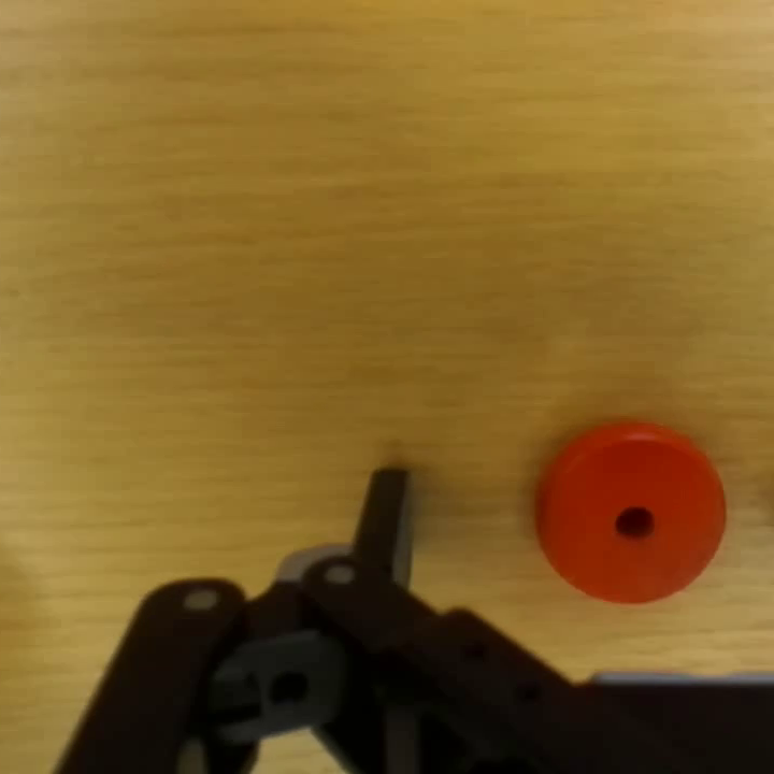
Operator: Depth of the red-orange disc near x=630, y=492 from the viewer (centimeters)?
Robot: 14.8 centimeters.
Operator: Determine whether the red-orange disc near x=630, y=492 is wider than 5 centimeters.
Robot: No.
